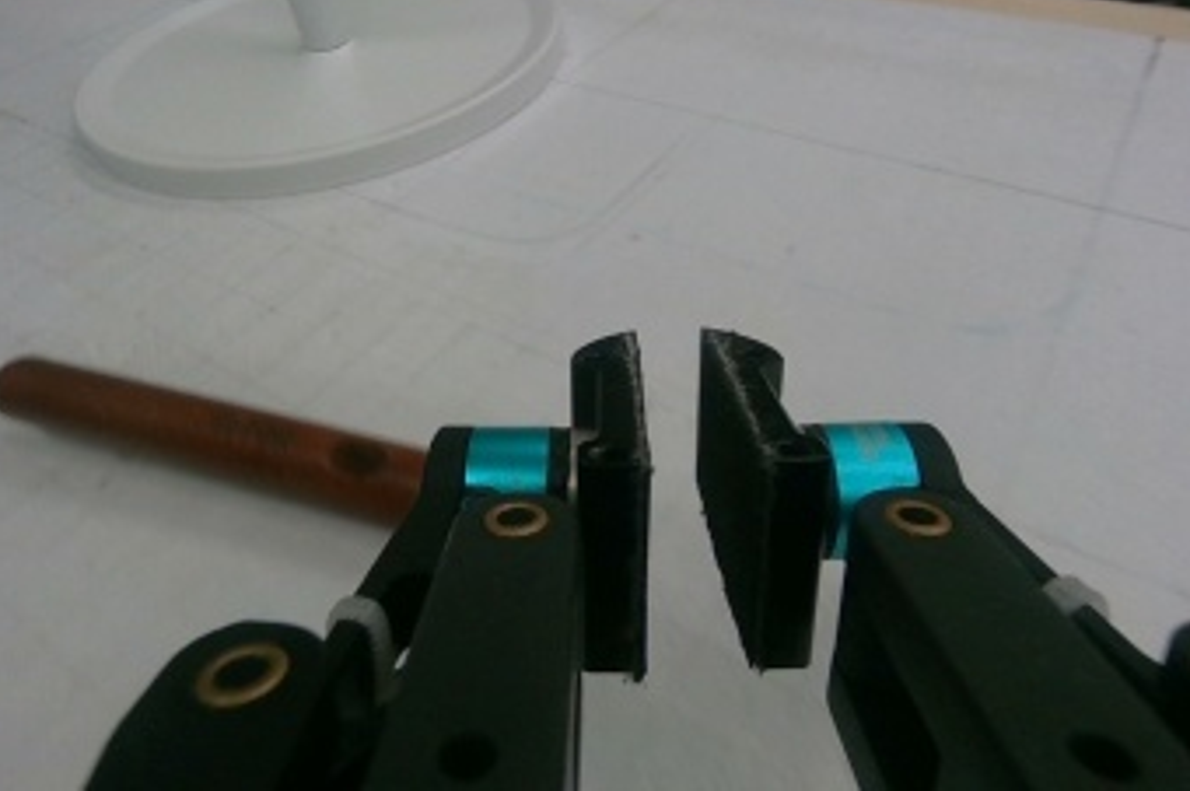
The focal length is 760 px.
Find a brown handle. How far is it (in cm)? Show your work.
Position in the image: (358, 470)
Edges: (197, 465), (213, 404)
Apparent size = sqrt((213 - 197)^2 + (465 - 404)^2) = 63 px
True size ≈ 1.4 cm
Distance from the camera = focal length * true size / apparent size = 760 * 1.4 / 63 = 16.9 cm
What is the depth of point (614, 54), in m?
0.33
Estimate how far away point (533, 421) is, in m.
0.19
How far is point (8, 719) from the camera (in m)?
0.15
